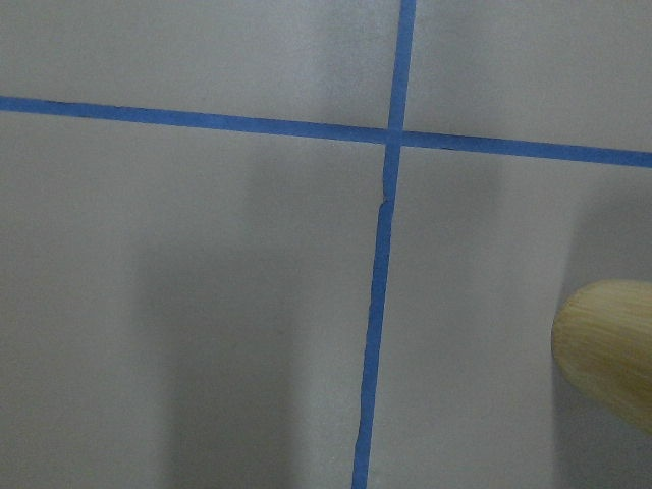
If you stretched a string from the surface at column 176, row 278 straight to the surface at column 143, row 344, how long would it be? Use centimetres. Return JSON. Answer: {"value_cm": 5.2}
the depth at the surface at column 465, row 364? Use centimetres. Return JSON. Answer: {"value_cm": 31.8}
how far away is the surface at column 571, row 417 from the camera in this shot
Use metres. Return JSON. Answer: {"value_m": 0.316}
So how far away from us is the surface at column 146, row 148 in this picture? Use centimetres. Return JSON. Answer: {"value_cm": 32.2}
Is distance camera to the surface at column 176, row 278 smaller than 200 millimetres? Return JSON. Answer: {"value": false}
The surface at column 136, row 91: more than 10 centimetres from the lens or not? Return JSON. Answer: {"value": true}
